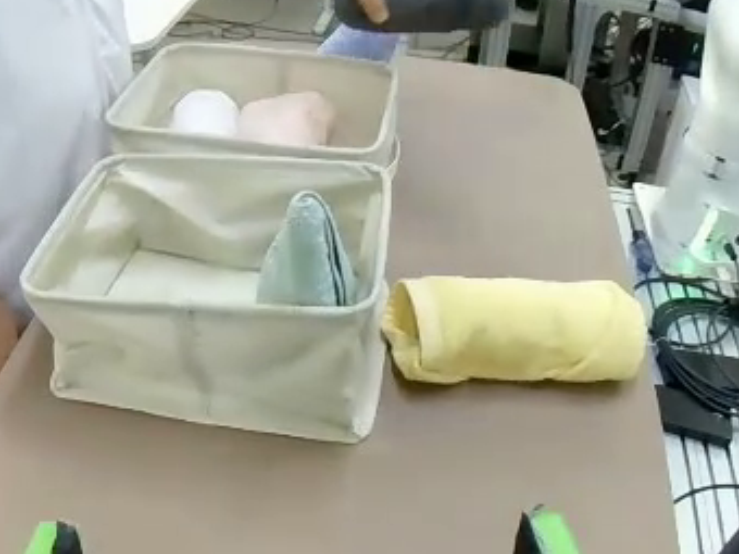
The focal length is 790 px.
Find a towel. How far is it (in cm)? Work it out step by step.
Pixel: (453, 331)
Opposite edges: (515, 279), (515, 381)
Size in the image = 381 - 279 = 102 px
Physical size ≈ 9.0 cm
Distance from the camera = focal length × physical size / size in the image = 790 × 9.0 / 102 = 69.7 cm
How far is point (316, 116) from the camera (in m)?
0.911
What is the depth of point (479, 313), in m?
0.649
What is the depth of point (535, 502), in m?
0.588
